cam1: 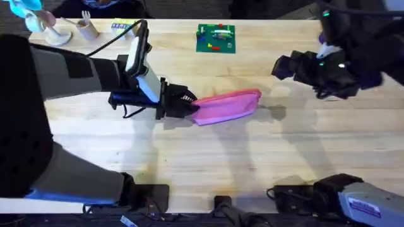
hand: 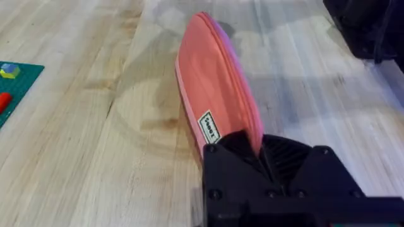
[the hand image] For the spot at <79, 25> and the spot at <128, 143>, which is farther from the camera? the spot at <79, 25>
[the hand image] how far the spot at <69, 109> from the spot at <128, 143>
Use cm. Close to 9.7 centimeters.
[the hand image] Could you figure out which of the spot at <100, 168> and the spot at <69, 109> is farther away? The spot at <69, 109> is further.
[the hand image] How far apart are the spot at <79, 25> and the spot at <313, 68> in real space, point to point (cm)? Roughly 39.9 centimeters in a straight line.
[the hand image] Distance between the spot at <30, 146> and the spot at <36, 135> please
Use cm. ~1.6 centimeters
